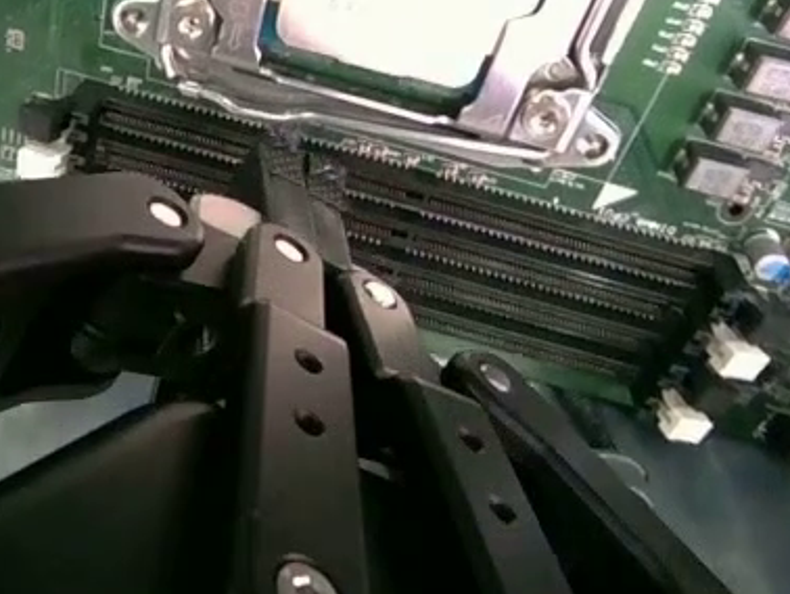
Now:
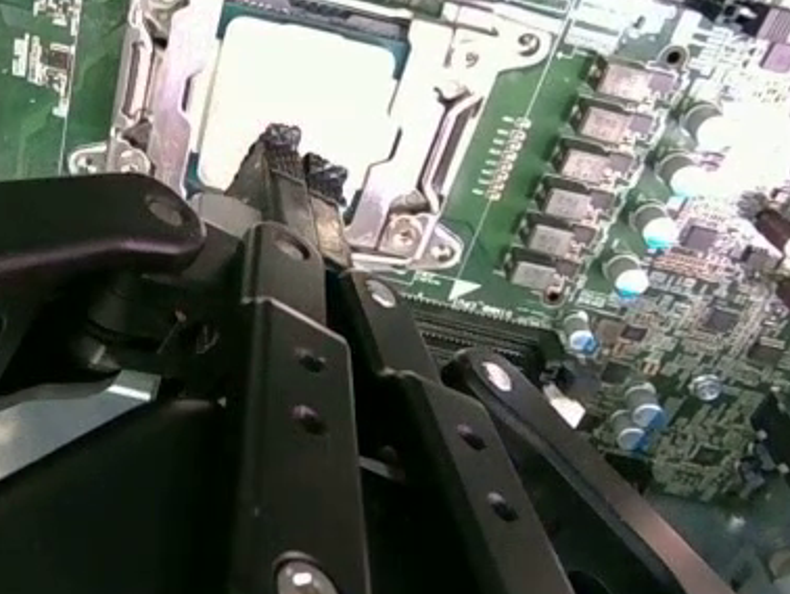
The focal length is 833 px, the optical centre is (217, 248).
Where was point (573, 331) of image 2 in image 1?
[762, 255]
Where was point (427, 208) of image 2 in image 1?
[579, 82]
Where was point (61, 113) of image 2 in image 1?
out of view
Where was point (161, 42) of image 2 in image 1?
out of view
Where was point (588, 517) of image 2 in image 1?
on the gripper
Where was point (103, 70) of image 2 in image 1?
out of view
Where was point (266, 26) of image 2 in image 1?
out of view
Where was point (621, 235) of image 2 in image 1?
out of view
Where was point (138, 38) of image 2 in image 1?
out of view
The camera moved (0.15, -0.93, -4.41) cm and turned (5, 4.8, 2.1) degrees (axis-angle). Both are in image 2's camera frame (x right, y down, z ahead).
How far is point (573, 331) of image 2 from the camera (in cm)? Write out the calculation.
Match in image 1: (762, 255)
Lens distortion: small
With the camera's turn undone = (762, 255) rotated by (-5, -4.8, -2.1) degrees = (670, 308)
Shift in x = 670 − 573 = 97 px
Pixels from centre = 670 − 217 = 453 px
Depth = (focal length × move right − pixels from centre × move ahead) / shift = (833 × 0.15 − 453 × (-4.41)) / 97 = (124.95 − (-1997.73)) / 97 = 2122.68 / 97 = 21.9 cm
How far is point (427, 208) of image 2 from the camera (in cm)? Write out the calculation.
Match in image 1: (579, 82)
Lens distortion: small
With the camera's turn undone = (579, 82) rotated by (-5, -4.8, -2.1) degrees = (490, 149)
Shift in x = 490 − 427 = 63 px
Pixels from centre = 490 − 217 = 273 px
Depth = (focal length × move right − pixels from centre × move ahead) / shift = (833 × 0.15 − 273 × (-4.41)) / 63 = (124.95 − (-1203.93)) / 63 = 1328.88 / 63 = 21.1 cm
